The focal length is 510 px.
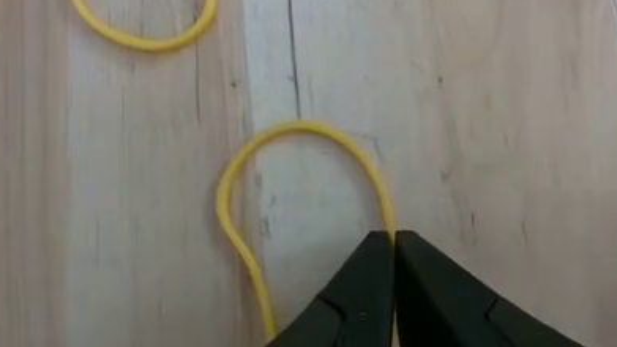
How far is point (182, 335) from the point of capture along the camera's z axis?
0.381ft

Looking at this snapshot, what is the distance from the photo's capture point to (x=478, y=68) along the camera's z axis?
0.120 meters

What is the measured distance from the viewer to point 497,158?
11.5cm

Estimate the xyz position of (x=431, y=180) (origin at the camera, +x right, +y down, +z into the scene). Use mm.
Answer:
(28, 2, 116)

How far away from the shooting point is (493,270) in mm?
110

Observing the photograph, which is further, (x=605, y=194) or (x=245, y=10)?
(x=245, y=10)

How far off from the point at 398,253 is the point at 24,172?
0.093m

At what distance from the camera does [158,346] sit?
11.6cm

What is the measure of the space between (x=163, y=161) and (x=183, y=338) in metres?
0.041

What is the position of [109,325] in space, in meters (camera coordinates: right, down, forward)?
(-0.044, 0.034, 0.119)

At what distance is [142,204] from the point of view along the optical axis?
124 millimetres

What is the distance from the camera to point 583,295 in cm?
10.6

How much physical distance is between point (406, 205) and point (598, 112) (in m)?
0.050

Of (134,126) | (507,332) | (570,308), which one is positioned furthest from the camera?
(134,126)

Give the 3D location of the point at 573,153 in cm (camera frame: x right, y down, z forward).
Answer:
(6.1, -0.5, 11.3)

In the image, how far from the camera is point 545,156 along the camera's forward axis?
4.47 inches

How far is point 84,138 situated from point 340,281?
0.080 meters

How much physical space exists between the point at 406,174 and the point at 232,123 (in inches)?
1.69

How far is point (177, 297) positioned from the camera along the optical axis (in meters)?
0.118

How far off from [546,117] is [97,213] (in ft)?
0.352

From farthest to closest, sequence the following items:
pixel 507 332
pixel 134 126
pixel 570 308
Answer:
1. pixel 134 126
2. pixel 570 308
3. pixel 507 332

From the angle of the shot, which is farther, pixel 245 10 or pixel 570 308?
pixel 245 10

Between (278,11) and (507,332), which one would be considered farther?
(278,11)
